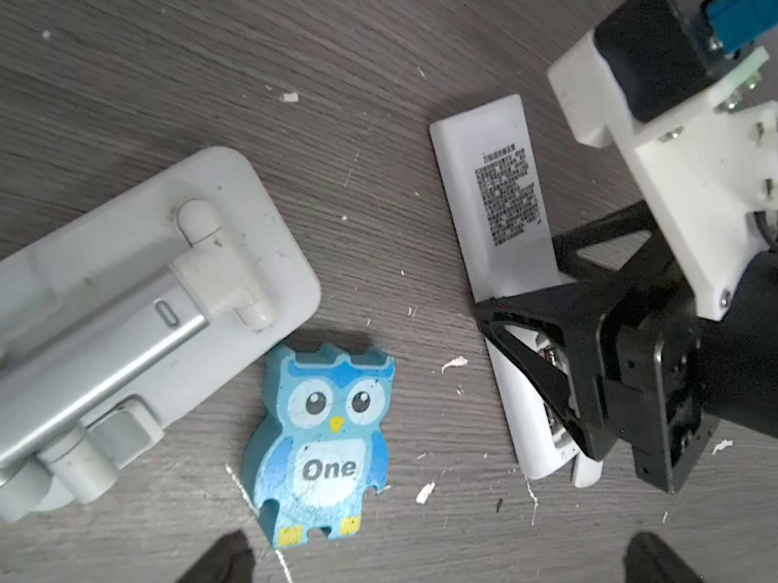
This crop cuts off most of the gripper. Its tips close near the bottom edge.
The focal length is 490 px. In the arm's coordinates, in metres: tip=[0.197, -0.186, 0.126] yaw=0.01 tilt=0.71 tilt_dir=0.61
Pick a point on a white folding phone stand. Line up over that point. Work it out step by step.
White folding phone stand: at (40, 373)
Where the gripper would land: (249, 402)
Gap right in the image: about -0.060 m
Gap up in the image: about 0.025 m
Image right, in the arm's axes = (cos(yaw), sin(yaw)) = (cos(0.01), sin(0.01)) = (1.000, 0.010)
Image up, in the arm's axes = (-sin(yaw), cos(yaw)) = (-0.010, 1.000)
Move = gap right * image right + gap up * image up = -0.060 * (1.000, 0.010) + 0.025 * (-0.010, 1.000) = (-0.060, 0.024) m
Target = tip + move = (0.197, -0.186) + (-0.060, 0.024) = (0.137, -0.162) m
Distance to move = sqrt((-0.060)^2 + 0.024^2) = 0.065 m
Already lined up (within 0.02 m)? 0.065 >= 0.02, so no
